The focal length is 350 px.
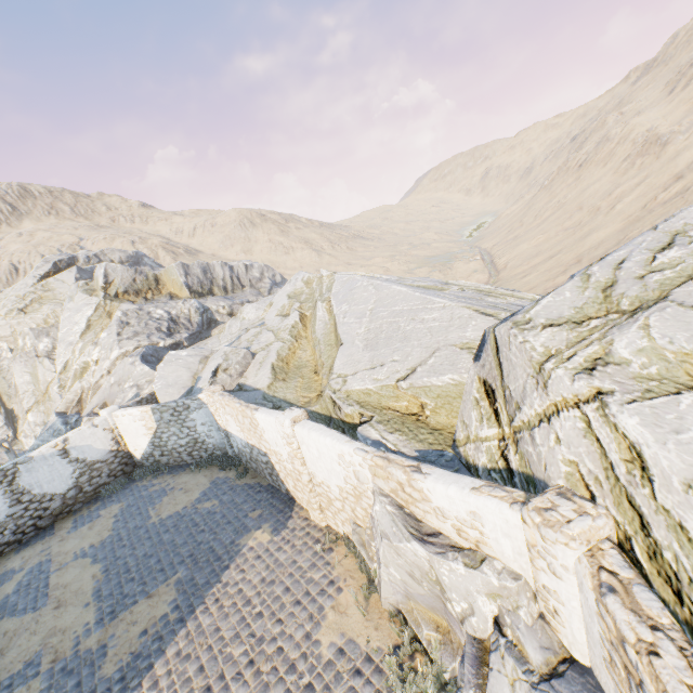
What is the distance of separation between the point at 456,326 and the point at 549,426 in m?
5.19

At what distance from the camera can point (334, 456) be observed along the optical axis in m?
7.60

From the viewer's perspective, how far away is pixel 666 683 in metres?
2.56

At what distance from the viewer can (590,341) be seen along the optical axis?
534 cm

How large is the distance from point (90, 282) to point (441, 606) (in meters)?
42.2

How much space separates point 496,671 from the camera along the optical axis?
4.11 m

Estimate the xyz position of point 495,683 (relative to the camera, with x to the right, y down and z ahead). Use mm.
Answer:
(1739, 3939, 4047)

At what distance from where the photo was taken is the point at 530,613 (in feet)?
14.6

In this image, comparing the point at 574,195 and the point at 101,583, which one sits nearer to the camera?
the point at 101,583

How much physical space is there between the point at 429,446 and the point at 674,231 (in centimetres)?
630

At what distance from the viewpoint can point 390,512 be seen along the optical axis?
6.07 metres

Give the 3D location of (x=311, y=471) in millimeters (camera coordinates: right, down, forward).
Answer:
(-901, 3203, 8875)

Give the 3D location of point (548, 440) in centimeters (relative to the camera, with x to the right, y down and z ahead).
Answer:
(299, 139, 512)

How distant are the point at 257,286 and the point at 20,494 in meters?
30.4

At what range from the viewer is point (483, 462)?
263 inches

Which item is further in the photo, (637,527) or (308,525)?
(308,525)

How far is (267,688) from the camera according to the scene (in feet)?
19.8

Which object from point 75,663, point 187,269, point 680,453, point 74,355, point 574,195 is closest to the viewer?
point 680,453

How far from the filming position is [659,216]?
1277 inches

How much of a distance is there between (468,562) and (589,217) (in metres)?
53.8

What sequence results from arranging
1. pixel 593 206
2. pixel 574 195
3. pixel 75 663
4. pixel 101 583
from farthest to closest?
pixel 574 195 → pixel 593 206 → pixel 101 583 → pixel 75 663

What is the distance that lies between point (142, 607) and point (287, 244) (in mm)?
73691

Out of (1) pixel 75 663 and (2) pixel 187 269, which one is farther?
(2) pixel 187 269
